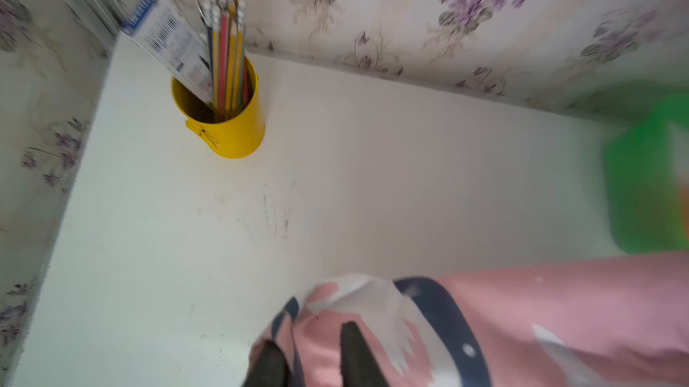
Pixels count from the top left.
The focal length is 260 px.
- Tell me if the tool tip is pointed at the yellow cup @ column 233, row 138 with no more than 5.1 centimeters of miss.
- No.
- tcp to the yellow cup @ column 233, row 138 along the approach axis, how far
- 10.3 inches.
